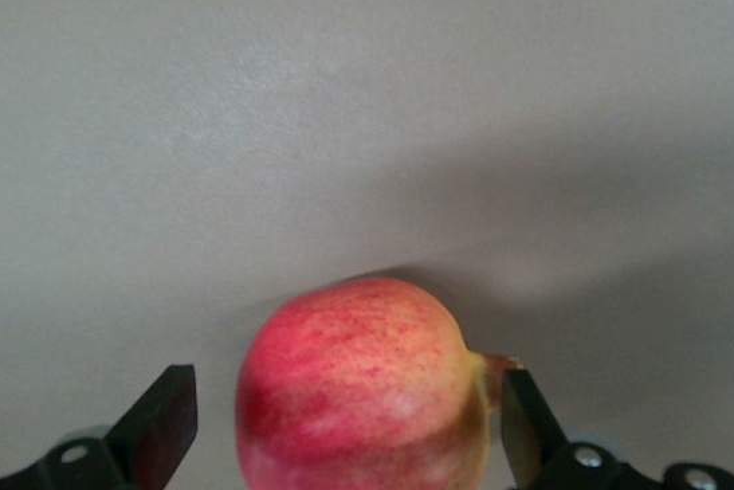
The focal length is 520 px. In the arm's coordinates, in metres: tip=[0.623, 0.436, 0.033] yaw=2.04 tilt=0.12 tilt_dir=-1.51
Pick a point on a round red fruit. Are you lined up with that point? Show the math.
Round red fruit: pixel (357, 391)
Where the gripper would land: (352, 380)
Gap right in the picture ≈ 0.007 m
Gap up in the picture ≈ 0.011 m (measured parallel to the ground, though from here the point appears below the landing spot)
Picture right, in the arm's axes = (cos(yaw), sin(yaw)) = (cos(2.04), sin(2.04)) = (-0.452, 0.892)
Picture up, in the arm's axes = (-sin(yaw), cos(yaw)) = (-0.892, -0.452)
Move = gap right × picture right + gap up × picture up = 0.007 × (-0.452, 0.892) + 0.011 × (-0.892, -0.452) = (-0.013, 0.001) m
Goal = tip + move = (0.623, 0.436) + (-0.013, 0.001) = (0.610, 0.437) m
Length of the move = √((-0.013)² + 0.001²) = 0.013 m
Lined up (within 0.02 m)? 0.013 < 0.02, so yes
